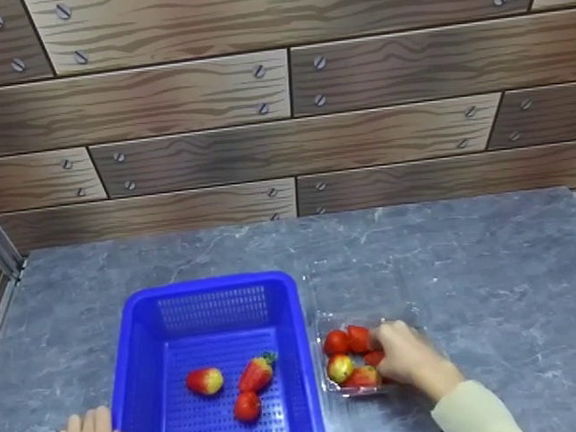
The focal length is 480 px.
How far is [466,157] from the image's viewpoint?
0.92 meters

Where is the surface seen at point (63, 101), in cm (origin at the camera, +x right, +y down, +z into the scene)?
(-35.3, -18.1, 74.1)

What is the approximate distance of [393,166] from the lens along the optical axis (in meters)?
0.92

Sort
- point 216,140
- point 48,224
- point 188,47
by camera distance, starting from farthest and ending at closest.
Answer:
point 48,224 → point 216,140 → point 188,47

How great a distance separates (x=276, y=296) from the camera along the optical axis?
30.18 inches

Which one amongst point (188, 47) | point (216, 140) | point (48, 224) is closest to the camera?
point (188, 47)

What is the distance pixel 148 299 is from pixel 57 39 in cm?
40.1

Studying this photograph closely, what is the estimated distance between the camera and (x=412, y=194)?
3.220 ft

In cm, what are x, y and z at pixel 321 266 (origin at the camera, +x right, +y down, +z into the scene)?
(6.1, 9.2, 87.8)

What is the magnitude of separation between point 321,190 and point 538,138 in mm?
400

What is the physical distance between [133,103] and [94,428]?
19.00 inches

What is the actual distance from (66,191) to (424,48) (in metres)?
0.66

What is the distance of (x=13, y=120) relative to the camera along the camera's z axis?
0.75 meters

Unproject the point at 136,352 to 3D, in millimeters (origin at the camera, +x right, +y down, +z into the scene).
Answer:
(-221, 199, 680)

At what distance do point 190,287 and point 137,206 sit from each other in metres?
0.26

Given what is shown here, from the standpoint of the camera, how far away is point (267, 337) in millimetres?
779

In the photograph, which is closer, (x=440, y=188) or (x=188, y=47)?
(x=188, y=47)

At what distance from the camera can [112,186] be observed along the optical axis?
869 mm

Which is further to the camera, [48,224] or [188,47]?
[48,224]

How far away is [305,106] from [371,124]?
0.12 m

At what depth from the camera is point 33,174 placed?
0.84 meters

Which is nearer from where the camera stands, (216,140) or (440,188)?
(216,140)

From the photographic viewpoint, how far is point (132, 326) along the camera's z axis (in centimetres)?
69.4
